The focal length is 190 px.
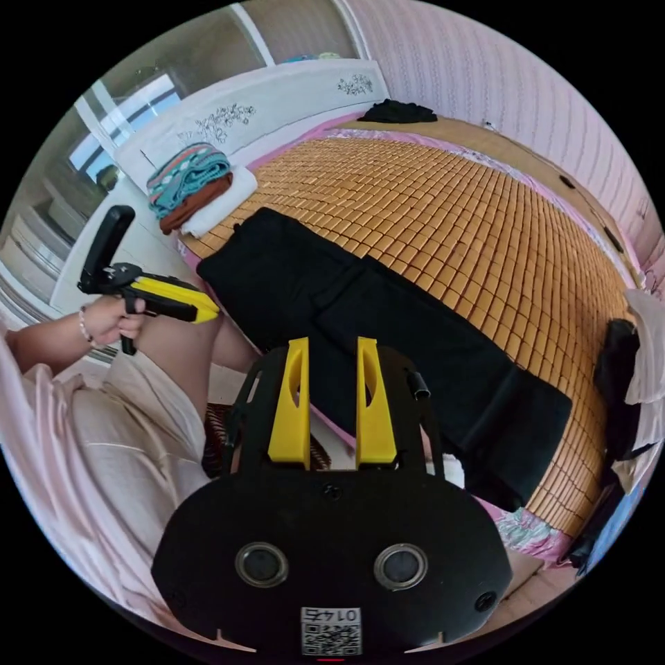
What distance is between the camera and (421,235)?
33.4cm

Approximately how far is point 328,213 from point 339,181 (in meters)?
0.18

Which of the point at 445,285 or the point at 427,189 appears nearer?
the point at 445,285

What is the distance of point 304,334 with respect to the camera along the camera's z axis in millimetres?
292

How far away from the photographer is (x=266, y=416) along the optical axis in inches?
2.79

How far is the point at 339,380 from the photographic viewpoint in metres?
0.27

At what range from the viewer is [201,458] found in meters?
0.29

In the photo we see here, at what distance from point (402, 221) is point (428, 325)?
0.833 ft

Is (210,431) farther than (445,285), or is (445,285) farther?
(210,431)

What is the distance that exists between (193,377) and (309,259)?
1.085ft

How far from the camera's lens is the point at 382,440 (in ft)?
0.20

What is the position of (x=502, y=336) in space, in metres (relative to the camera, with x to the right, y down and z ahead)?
(0.272, -0.006, 0.241)

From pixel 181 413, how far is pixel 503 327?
0.58m

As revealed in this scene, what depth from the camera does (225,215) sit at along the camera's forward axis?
0.53 metres

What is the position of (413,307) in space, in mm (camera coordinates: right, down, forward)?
(122, -49, 276)

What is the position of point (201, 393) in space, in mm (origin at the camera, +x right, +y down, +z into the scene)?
(-275, 111, 343)

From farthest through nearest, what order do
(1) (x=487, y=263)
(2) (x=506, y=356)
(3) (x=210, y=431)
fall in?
(3) (x=210, y=431) > (1) (x=487, y=263) > (2) (x=506, y=356)

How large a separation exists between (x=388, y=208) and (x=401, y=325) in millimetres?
309

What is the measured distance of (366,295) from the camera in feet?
0.97

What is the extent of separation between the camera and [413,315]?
272 mm

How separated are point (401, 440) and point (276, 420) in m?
0.05

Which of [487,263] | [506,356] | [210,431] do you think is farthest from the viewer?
[210,431]

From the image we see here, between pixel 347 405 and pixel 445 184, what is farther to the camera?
pixel 445 184
